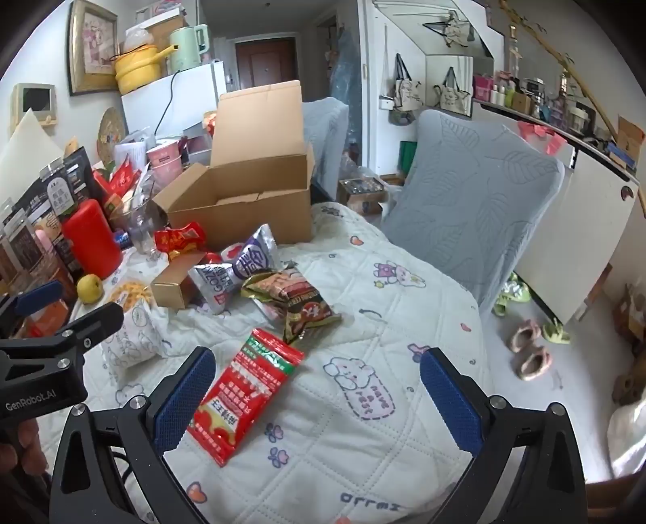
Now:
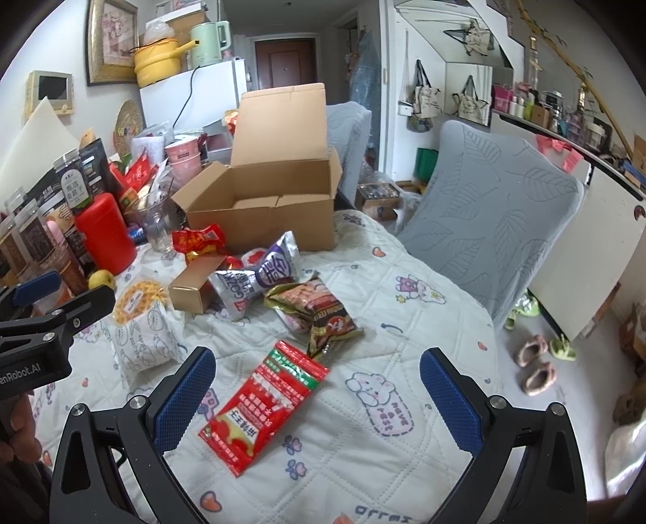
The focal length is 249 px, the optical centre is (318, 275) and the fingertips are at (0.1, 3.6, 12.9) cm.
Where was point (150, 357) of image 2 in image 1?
[136, 353]
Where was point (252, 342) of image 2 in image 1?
[231, 333]
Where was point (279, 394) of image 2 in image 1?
[256, 380]
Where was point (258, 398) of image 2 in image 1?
[237, 386]
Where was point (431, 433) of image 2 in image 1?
[414, 416]
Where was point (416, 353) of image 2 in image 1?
[396, 336]
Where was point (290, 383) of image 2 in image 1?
[267, 369]
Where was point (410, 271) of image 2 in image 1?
[389, 257]
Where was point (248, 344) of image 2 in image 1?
[228, 334]
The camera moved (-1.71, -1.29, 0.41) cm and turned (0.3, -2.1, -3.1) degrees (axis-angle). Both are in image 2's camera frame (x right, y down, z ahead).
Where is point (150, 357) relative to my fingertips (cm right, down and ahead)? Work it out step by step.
In image 1: (136, 353)
Lens distortion: too large to triangulate
Depth by eye ~ 22.3 cm
Right of the camera ~ -18.9 cm
Down from the camera ~ 9.3 cm
From the fingertips = (right, down, depth) - fingertips = (-18.9, 9.3, 22.3) - (0.1, 3.6, 12.9) = (-19.0, 5.7, 9.4) cm
Would the fingertips close on that exact spot? no
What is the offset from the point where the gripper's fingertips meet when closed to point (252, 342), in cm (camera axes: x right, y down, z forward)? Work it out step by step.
In image 1: (231, 333)
Lens distortion: too large to triangulate
Depth by eye ~ 24.8 cm
Right of the camera ~ -6.9 cm
Down from the camera ~ 7.1 cm
From the fingertips = (right, down, depth) - fingertips = (-6.9, 7.1, 24.8) - (0.1, 3.6, 12.9) = (-7.0, 3.5, 11.9) cm
Would the fingertips close on that exact spot? no
